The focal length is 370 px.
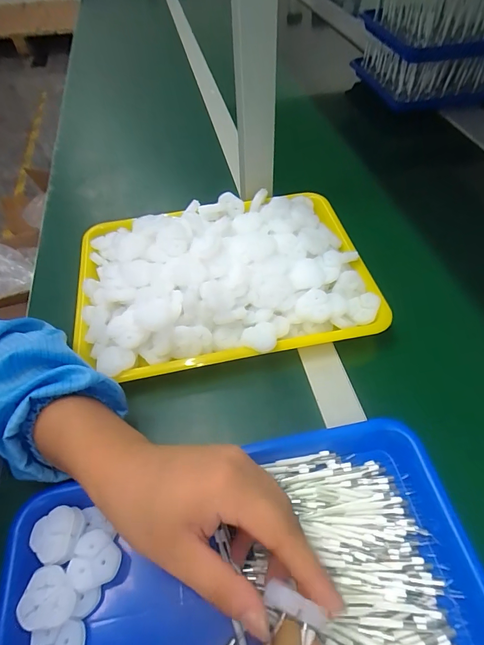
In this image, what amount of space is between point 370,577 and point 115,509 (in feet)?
0.608

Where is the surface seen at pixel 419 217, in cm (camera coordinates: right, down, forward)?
(47.7, -28.3, 100.2)

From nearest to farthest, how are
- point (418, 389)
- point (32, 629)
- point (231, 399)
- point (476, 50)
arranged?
point (32, 629) < point (231, 399) < point (476, 50) < point (418, 389)

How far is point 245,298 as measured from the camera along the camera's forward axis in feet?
1.309

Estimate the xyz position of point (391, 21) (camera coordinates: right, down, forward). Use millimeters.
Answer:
(296, -596, 737)

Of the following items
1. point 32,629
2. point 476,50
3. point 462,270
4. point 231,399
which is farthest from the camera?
point 462,270

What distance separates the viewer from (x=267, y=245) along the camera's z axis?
408 millimetres

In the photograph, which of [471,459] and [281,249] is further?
[471,459]

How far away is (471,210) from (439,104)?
307mm

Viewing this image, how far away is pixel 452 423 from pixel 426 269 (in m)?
0.434

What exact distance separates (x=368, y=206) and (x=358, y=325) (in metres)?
0.799

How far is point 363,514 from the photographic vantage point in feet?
0.937

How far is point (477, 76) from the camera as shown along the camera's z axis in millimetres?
709

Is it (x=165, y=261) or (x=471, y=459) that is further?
(x=471, y=459)

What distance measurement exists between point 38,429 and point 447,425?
107.7 centimetres

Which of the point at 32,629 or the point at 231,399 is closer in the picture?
the point at 32,629

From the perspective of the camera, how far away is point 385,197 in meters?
1.026

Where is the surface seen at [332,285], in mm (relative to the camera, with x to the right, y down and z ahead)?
(104, -42, 428)

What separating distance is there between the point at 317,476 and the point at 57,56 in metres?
2.460

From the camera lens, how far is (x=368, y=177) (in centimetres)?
100.3

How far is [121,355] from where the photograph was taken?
0.369 meters

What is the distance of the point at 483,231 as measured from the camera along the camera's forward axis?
0.914 metres

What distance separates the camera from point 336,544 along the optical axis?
27.4 centimetres
